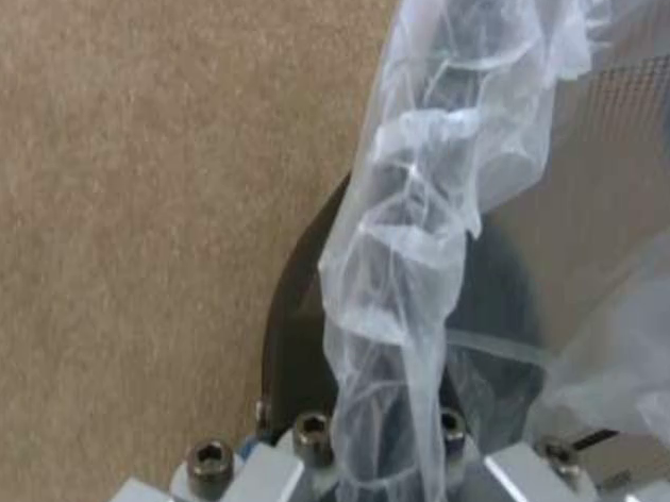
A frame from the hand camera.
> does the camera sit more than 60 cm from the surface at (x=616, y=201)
no
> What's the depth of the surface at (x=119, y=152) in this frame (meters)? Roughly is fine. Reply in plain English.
From the lens, the surface at (x=119, y=152) is about 0.43 m away.
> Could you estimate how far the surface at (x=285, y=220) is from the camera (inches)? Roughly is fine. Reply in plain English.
Looking through the camera, the surface at (x=285, y=220) is about 18 in away.
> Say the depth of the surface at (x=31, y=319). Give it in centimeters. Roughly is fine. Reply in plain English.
The surface at (x=31, y=319) lies at roughly 37 cm from the camera.
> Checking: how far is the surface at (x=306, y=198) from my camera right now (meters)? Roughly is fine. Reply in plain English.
From the viewpoint of this photo, the surface at (x=306, y=198) is 0.46 m away.
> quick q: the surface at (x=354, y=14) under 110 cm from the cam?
yes
